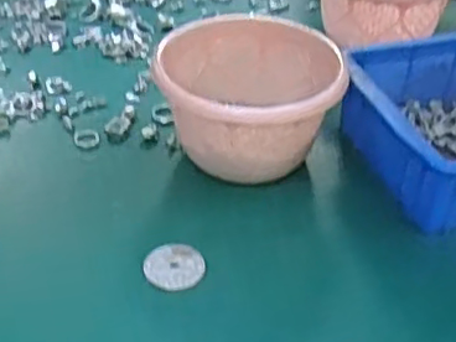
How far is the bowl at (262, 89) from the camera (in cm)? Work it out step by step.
Endpoints: (153, 76), (349, 76)
True size ≈ 15.7 cm
Size in the image = 349 − 153 = 196 px
Focal length ≈ 710 px
Distance from the camera = focal length × true size / size in the image = 710 × 15.7 / 196 = 56.9 cm
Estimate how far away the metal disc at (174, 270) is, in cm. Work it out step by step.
Endpoints: (142, 267), (206, 267)
True size ≈ 4.5 cm
Size in the image = 206 − 142 = 64 px
Distance from the camera = focal length × true size / size in the image = 710 × 4.5 / 64 = 49.9 cm
